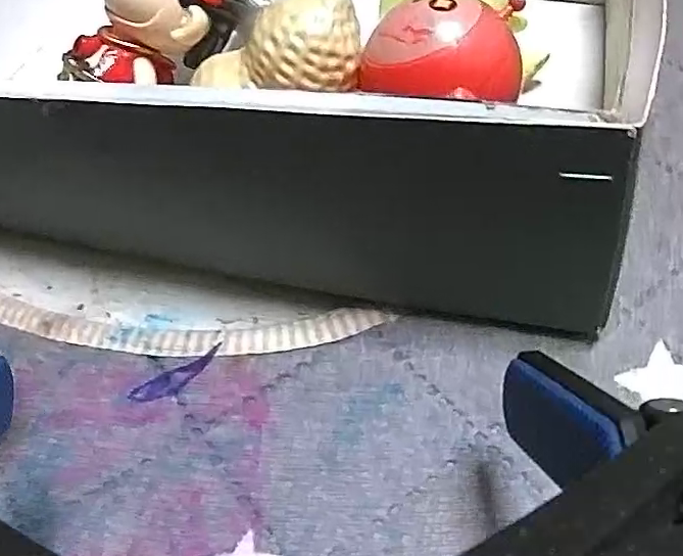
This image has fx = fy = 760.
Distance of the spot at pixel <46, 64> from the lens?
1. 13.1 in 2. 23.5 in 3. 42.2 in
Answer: 1.
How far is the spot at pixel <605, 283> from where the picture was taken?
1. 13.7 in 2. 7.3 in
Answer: 2.
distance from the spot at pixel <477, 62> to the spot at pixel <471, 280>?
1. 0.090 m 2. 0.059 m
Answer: 2.
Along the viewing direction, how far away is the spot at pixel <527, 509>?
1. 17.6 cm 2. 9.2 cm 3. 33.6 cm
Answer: 1.
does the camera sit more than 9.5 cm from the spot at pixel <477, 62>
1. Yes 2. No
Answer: 1.
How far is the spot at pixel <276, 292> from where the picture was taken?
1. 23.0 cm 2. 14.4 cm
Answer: 1.
